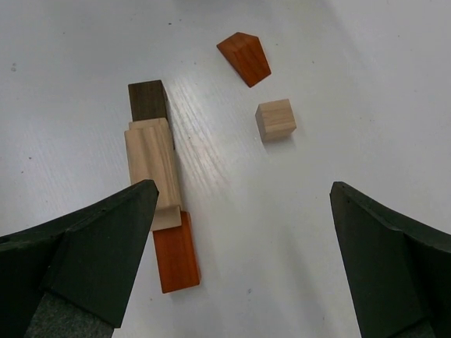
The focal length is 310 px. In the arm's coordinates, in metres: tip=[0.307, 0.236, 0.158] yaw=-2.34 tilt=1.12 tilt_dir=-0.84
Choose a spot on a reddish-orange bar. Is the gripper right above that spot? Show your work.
Reddish-orange bar: at (175, 260)
Spot straight below the gripper: (229, 206)
Error right in the picture ≈ -0.043 m
Error up in the picture ≈ -0.045 m
Picture right, in the arm's axes = (cos(yaw), sin(yaw)) = (cos(-2.34), sin(-2.34)) = (-0.696, -0.718)
Picture up, in the arm's axes = (-sin(yaw), cos(yaw)) = (0.718, -0.696)
Move = error right × picture right + error up × picture up = -0.043 × (-0.696, -0.718) + (-0.045) × (0.718, -0.696) = (-0.002, 0.062) m
Target = tip + move = (0.307, 0.236) + (-0.002, 0.062) = (0.305, 0.298) m
Length of the move = √((-0.002)² + 0.062²) = 0.062 m
Lined up (within 0.02 m)? 0.062 ≥ 0.02, so no
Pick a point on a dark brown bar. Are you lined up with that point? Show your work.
Dark brown bar: at (148, 100)
Spot straight below the gripper: (229, 206)
Error right in the picture ≈ -0.074 m
Error up in the picture ≈ 0.090 m
Picture right, in the arm's axes = (cos(yaw), sin(yaw)) = (cos(-2.34), sin(-2.34)) = (-0.696, -0.718)
Picture up, in the arm's axes = (-sin(yaw), cos(yaw)) = (0.718, -0.696)
Move = error right × picture right + error up × picture up = -0.074 × (-0.696, -0.718) + 0.090 × (0.718, -0.696) = (0.116, -0.010) m
Target = tip + move = (0.307, 0.236) + (0.116, -0.010) = (0.423, 0.226) m
Length of the move = √(0.116² + (-0.010)²) = 0.116 m
Lined up (within 0.02 m)? 0.116 ≥ 0.02, so no
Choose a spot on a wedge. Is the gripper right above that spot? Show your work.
Wedge: at (244, 58)
Spot straight below the gripper: (229, 206)
Error right in the picture ≈ 0.010 m
Error up in the picture ≈ 0.141 m
Picture right, in the arm's axes = (cos(yaw), sin(yaw)) = (cos(-2.34), sin(-2.34)) = (-0.696, -0.718)
Picture up, in the arm's axes = (-sin(yaw), cos(yaw)) = (0.718, -0.696)
Move = error right × picture right + error up × picture up = 0.010 × (-0.696, -0.718) + 0.141 × (0.718, -0.696) = (0.094, -0.105) m
Target = tip + move = (0.307, 0.236) + (0.094, -0.105) = (0.401, 0.131) m
Length of the move = √(0.094² + (-0.105)²) = 0.141 m
Lined up (within 0.02 m)? 0.141 ≥ 0.02, so no
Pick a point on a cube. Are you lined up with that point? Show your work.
Cube: at (275, 119)
Spot straight below the gripper: (229, 206)
Error right in the picture ≈ 0.039 m
Error up in the picture ≈ 0.077 m
Picture right, in the arm's axes = (cos(yaw), sin(yaw)) = (cos(-2.34), sin(-2.34)) = (-0.696, -0.718)
Picture up, in the arm's axes = (-sin(yaw), cos(yaw)) = (0.718, -0.696)
Move = error right × picture right + error up × picture up = 0.039 × (-0.696, -0.718) + 0.077 × (0.718, -0.696) = (0.028, -0.082) m
Target = tip + move = (0.307, 0.236) + (0.028, -0.082) = (0.335, 0.154) m
Length of the move = √(0.028² + (-0.082)²) = 0.087 m
Lined up (within 0.02 m)? 0.087 ≥ 0.02, so no
